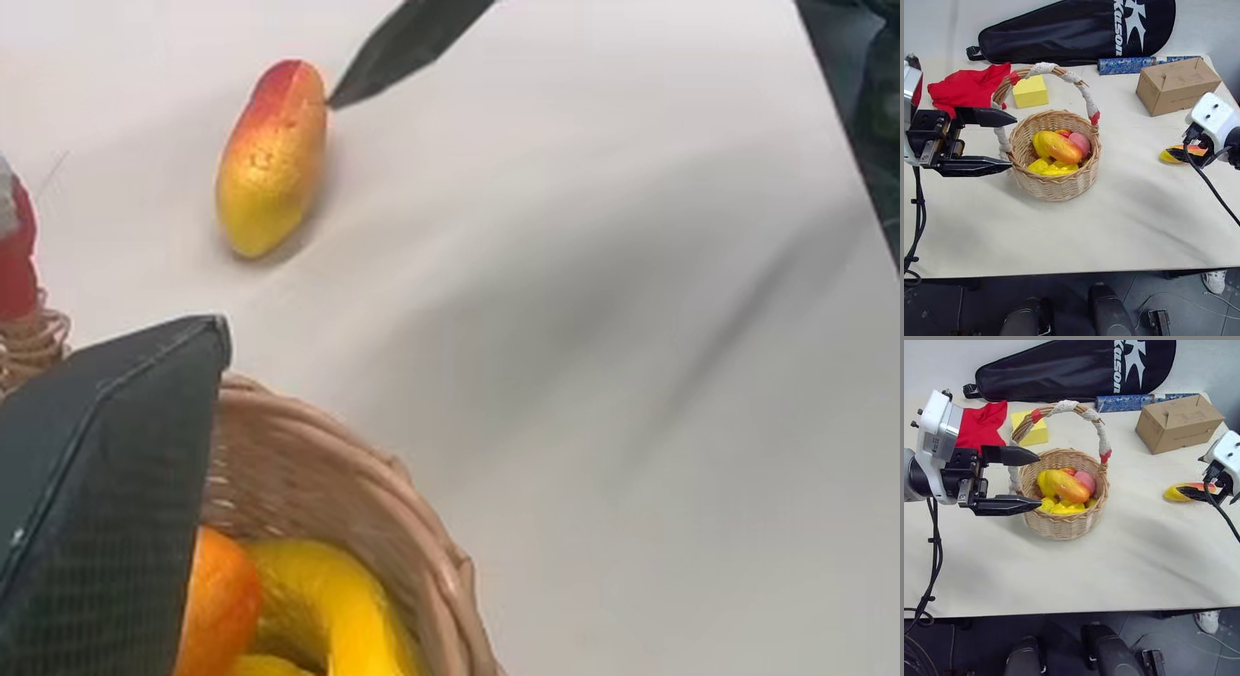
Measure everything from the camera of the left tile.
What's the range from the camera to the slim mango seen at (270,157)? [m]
I'd say 0.508 meters.

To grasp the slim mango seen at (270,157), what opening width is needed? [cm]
Just about 5.0 centimeters.

